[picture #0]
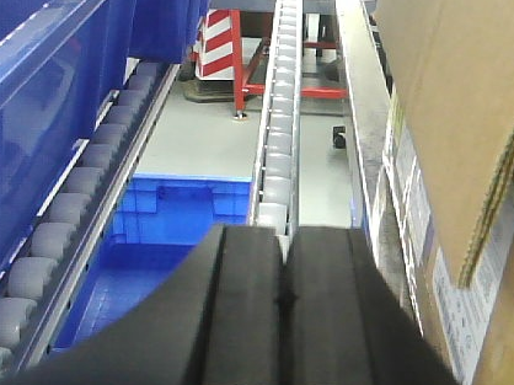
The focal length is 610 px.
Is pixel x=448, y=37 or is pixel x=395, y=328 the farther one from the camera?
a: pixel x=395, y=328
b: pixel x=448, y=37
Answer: b: pixel x=448, y=37
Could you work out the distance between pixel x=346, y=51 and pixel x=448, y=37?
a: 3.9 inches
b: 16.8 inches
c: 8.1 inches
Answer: b: 16.8 inches
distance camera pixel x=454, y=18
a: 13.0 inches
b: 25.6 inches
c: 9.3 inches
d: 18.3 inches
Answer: c: 9.3 inches
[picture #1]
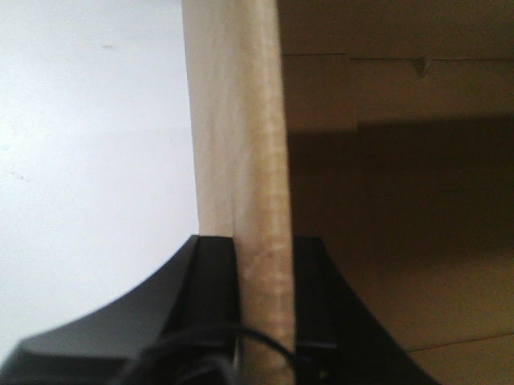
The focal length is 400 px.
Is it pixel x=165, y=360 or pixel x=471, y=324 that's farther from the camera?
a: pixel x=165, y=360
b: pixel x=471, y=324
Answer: b: pixel x=471, y=324
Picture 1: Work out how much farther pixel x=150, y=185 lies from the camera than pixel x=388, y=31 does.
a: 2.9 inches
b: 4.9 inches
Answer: a: 2.9 inches
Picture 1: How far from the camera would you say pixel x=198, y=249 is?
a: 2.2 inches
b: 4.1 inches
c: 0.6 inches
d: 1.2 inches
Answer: b: 4.1 inches
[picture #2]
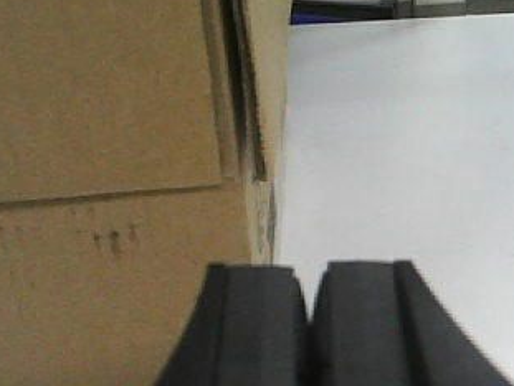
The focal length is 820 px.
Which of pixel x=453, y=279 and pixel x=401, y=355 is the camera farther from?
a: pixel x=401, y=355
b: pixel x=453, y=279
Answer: b: pixel x=453, y=279
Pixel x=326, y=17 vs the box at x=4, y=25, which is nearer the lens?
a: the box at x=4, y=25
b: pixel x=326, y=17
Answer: a: the box at x=4, y=25
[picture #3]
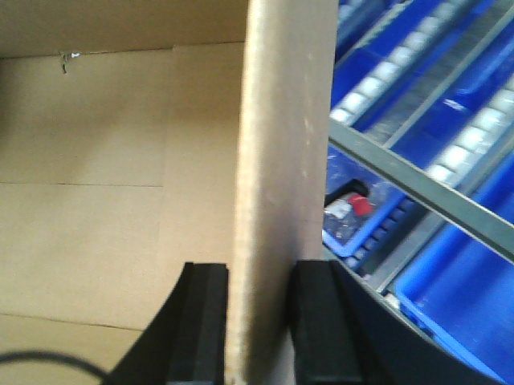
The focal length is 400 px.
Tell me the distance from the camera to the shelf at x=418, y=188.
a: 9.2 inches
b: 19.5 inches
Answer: b: 19.5 inches
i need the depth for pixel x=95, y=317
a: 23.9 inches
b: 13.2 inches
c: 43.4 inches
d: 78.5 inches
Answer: b: 13.2 inches
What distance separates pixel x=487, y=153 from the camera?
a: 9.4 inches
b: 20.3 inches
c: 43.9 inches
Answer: b: 20.3 inches
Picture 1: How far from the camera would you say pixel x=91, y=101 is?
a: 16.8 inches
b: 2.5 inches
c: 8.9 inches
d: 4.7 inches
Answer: a: 16.8 inches
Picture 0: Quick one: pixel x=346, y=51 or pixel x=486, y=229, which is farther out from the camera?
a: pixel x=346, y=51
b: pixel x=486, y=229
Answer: a: pixel x=346, y=51
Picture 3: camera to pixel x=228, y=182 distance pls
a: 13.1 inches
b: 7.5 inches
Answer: a: 13.1 inches
